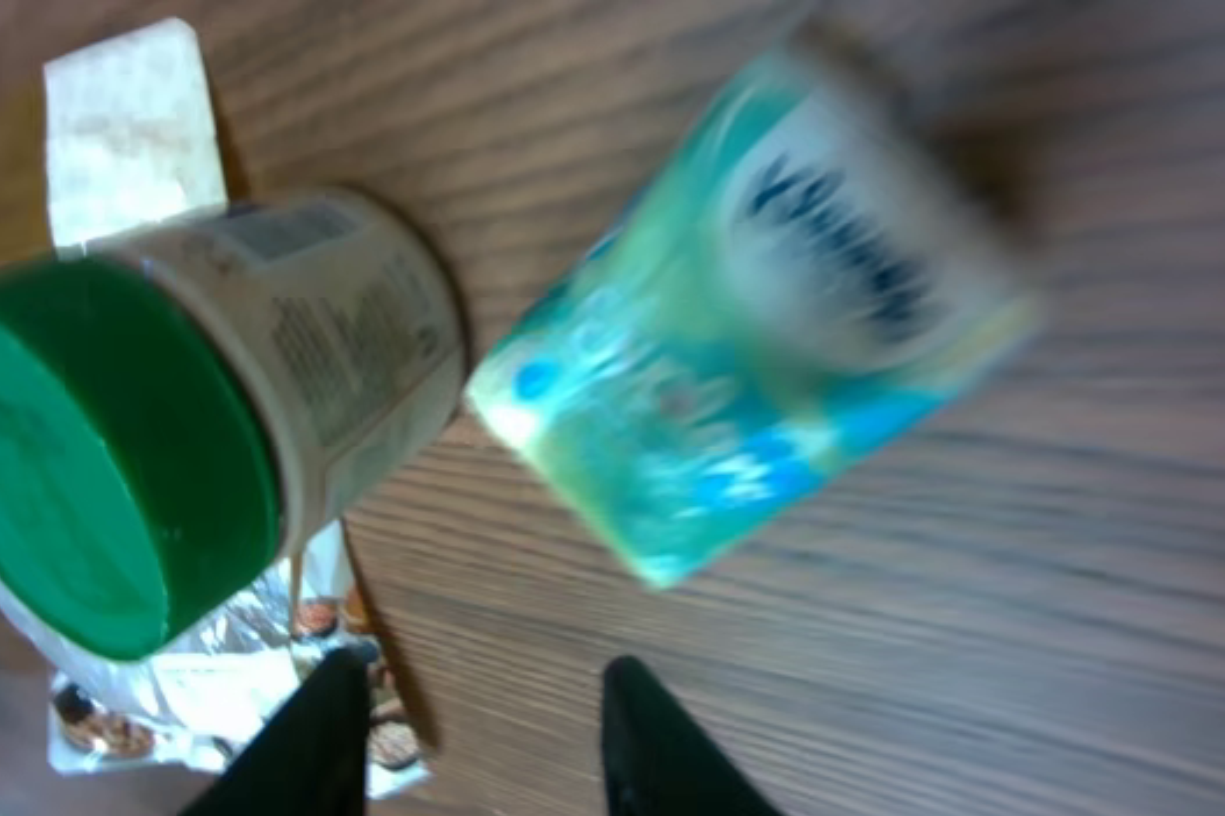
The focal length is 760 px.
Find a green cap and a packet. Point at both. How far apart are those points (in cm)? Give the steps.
Green cap: pixel (84, 431), depth ≈ 9.8 cm
Packet: pixel (793, 305), depth ≈ 9.9 cm
Difference across the image ≈ 9.4 cm
Depth difference = 9.9 − 9.8 = 0.1 cm
Straight-line distance = √(difference across the image² + depth difference²) = √(9.4² + 0.1²) = 9.4 cm
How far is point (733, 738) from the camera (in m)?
0.180
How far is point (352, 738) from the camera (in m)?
0.079
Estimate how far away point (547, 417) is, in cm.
12.4
